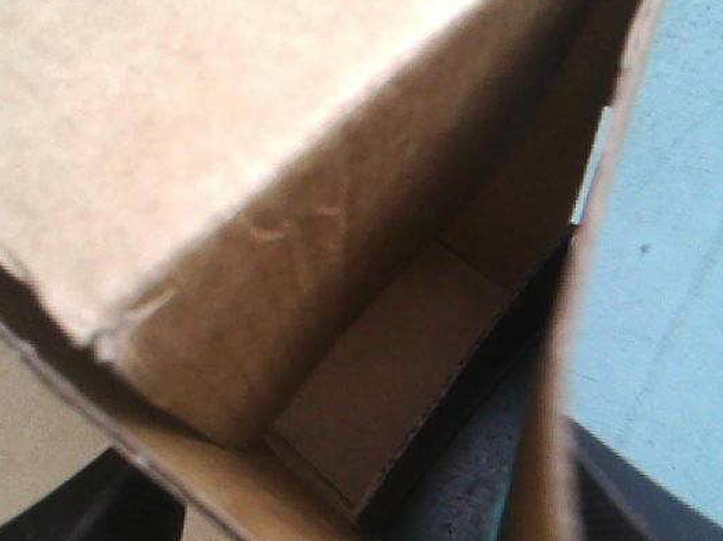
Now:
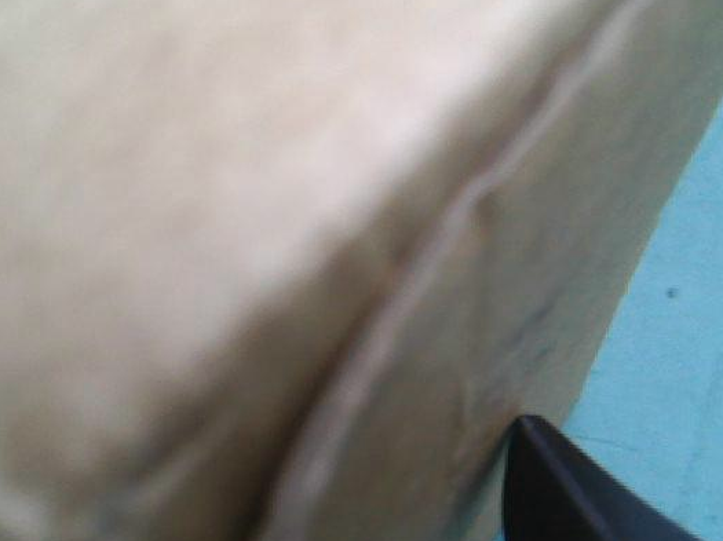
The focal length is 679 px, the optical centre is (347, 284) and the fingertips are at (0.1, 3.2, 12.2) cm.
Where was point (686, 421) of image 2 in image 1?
[641, 360]
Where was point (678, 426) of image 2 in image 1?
[633, 363]
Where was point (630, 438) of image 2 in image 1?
[589, 369]
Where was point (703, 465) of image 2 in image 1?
[649, 398]
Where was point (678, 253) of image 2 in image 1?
[656, 214]
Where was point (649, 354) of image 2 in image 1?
[617, 300]
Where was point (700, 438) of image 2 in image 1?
[651, 375]
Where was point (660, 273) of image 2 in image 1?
[636, 230]
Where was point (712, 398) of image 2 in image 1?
[667, 342]
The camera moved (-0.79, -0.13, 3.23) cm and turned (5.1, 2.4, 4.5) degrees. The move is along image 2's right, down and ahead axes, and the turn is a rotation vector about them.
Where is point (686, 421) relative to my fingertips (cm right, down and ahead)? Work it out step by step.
In image 1: (641, 360)
Lens distortion: small
Corrected for the turn = (641, 360) rotated by (-5.1, -2.4, -4.5) degrees = (619, 398)
Shift in x = 619 − 686 = -67 px
Pixels from centre = 619 − 347 = 272 px
Depth = (focal length × move right − pixels from centre × move ahead) / shift = (679 × (-0.79) − 272 × 3.23) / (-67) = (-536.41 − 878.56) / (-67) = -1414.97 / (-67) = 21.1 cm
Right of the camera = (x − centre x) × depth / focal length = (686 − 347) × 21.1 / 679 = 10.5 cm
Down from the camera = (y − centre y) × depth / focal length = (421 − 284) × 21.1 / 679 = 4.3 cm
From the fingertips = (right, down, depth) − fingertips = (10.5, 4.3, 21.1) − (0.1, 3.2, 12.2) = (10.4, 1.1, 8.9) cm
Between the fingers? no
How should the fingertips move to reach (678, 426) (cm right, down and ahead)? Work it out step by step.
In image 1: (633, 363)
Lens distortion: small
Corrected for the turn = (633, 363) rotated by (-5.1, -2.4, -4.5) degrees = (611, 401)
Shift in x = 611 − 678 = -67 px
Pixels from centre = 611 − 347 = 264 px
Depth = (focal length × move right − pixels from centre × move ahead) / shift = (679 × (-0.79) − 264 × 3.23) / (-67) = (-536.41 − 852.72) / (-67) = -1389.13 / (-67) = 20.7 cm
Right of the camera = (x − centre x) × depth / focal length = (678 − 347) × 20.7 / 679 = 10.1 cm
Down from the camera = (y − centre y) × depth / focal length = (426 − 284) × 20.7 / 679 = 4.3 cm
From the fingertips = (right, down, depth) − fingertips = (10.1, 4.3, 20.7) − (0.1, 3.2, 12.2) = (10.0, 1.1, 8.5) cm
Between the fingers? no
